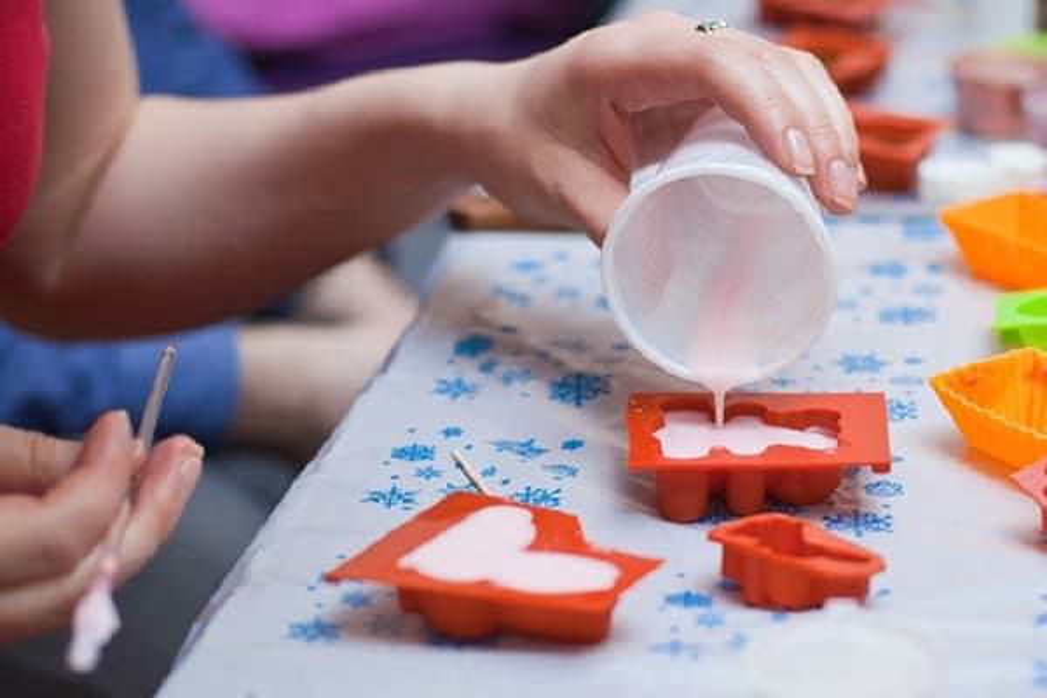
- how far apart the white soap in heart mold at pixel (506,557) and the red silicone mold at pixel (487,597)
Use m.
= 0.025
- please estimate depth for the red silicone mold at pixel (487,597)
Use m.
= 0.640
- Find out if the white soap in heart mold at pixel (506,557) is farther than 0.9 m from the camera
= no
- For the spot at (287,117) and the spot at (615,89), whose distance to the camera is larger?
= spot at (287,117)
- Out of the spot at (908,383) and the spot at (581,573), which one is the farther away?
= spot at (908,383)
